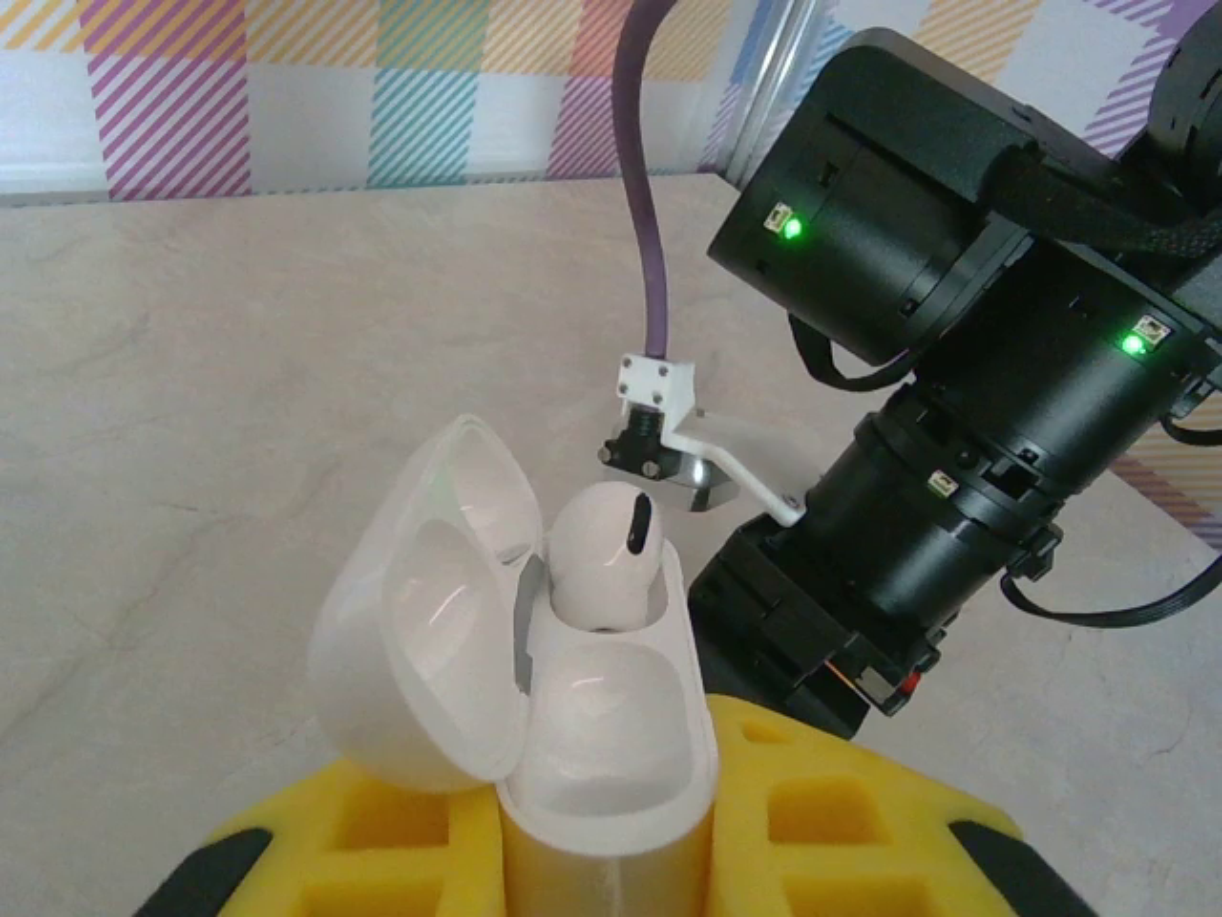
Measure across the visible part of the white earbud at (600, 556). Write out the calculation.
Real span ≈ 1.4 cm
Edges: (548, 556), (659, 556)
Apparent span = 659 − 548 = 111 px
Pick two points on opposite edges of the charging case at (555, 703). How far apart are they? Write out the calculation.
Real span ≈ 3.8 cm
Edges: (347, 568), (712, 805)
Apparent span = √((712 − 347)² + (805 − 568)²) = 435 px
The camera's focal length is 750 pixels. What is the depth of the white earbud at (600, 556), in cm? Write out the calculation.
Distance = focal length × real span / apparent span = 750 × 1.4 / 111 = 9.5 cm
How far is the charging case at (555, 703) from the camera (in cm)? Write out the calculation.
Distance = focal length × real span / apparent span = 750 × 3.8 / 435 = 6.6 cm
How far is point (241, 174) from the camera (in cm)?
51.5
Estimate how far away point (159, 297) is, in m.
0.41
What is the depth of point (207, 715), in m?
0.26
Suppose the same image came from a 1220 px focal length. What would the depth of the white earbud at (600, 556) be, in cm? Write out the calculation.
Distance = focal length × real span / apparent span = 1220 × 1.4 / 111 = 15.4 cm
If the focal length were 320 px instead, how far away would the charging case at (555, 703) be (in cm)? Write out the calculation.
Distance = focal length × real span / apparent span = 320 × 3.8 / 435 = 2.8 cm
